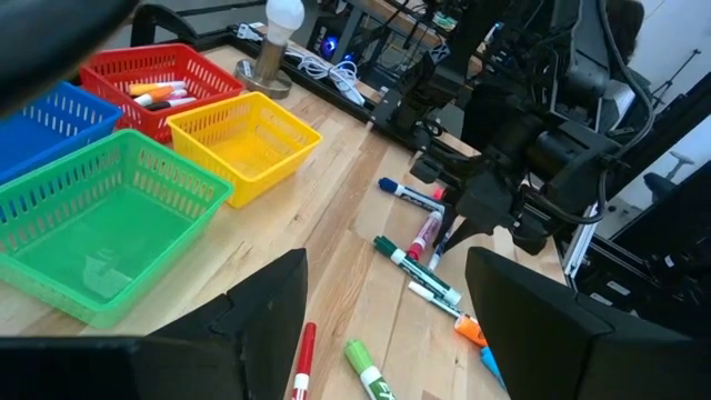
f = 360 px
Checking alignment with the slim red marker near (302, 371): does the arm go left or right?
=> left
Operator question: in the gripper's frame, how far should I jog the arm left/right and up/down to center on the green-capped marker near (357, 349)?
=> 11 mm left, 171 mm down
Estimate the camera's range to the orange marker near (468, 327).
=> 397 mm
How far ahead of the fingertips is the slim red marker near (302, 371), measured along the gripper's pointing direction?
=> 124 mm
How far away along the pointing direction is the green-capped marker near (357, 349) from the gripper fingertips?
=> 154 mm
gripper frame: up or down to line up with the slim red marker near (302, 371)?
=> down
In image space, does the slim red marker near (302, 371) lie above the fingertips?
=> no
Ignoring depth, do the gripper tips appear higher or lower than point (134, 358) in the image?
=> higher
